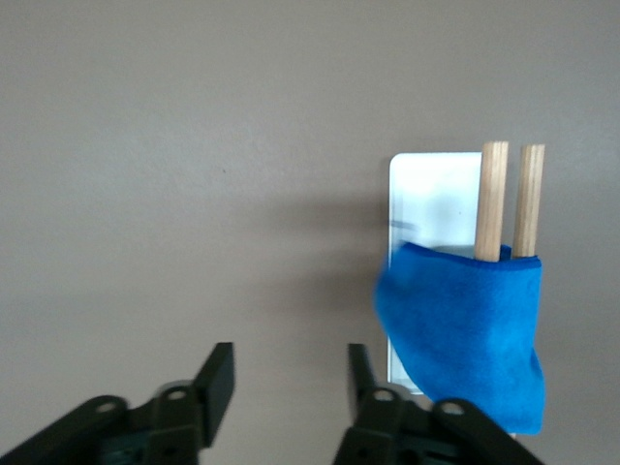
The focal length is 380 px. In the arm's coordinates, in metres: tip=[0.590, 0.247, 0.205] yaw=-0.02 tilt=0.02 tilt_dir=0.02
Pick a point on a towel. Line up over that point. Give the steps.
Towel: pixel (465, 333)
Where the gripper would land: (299, 280)
Gap right in the image ≈ 0.113 m
Gap up in the image ≈ -0.012 m
Image right, in the arm's axes = (cos(yaw), sin(yaw)) = (cos(-0.02), sin(-0.02)) = (1.000, -0.020)
Image up, in the arm's axes = (-sin(yaw), cos(yaw)) = (0.020, 1.000)
Move = gap right × image right + gap up × image up = 0.113 × (1.000, -0.020) + (-0.012) × (0.020, 1.000) = (0.113, -0.014) m
New position = tip + move = (0.590, 0.247) + (0.113, -0.014) = (0.703, 0.233) m
Distance to move = √(0.113² + (-0.014)²) = 0.114 m
Already lined up (within 0.02 m)? 0.114 ≥ 0.02, so no
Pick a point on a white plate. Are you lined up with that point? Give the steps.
White plate: pixel (431, 195)
Where the gripper would land: (299, 280)
Gap right in the image ≈ 0.128 m
Gap up in the image ≈ 0.083 m
Image right, in the arm's axes = (cos(yaw), sin(yaw)) = (cos(-0.02), sin(-0.02)) = (1.000, -0.020)
Image up, in the arm's axes = (-sin(yaw), cos(yaw)) = (0.020, 1.000)
Move = gap right × image right + gap up × image up = 0.128 × (1.000, -0.020) + 0.083 × (0.020, 1.000) = (0.130, 0.080) m
New position = tip + move = (0.590, 0.247) + (0.130, 0.080) = (0.720, 0.327) m
Distance to move = √(0.130² + 0.080²) = 0.153 m
Lined up (within 0.02 m)? 0.153 ≥ 0.02, so no
